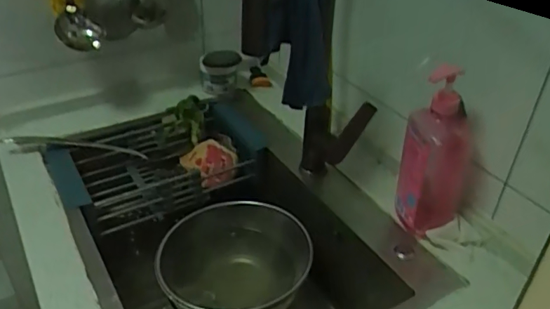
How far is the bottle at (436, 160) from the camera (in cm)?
71.3
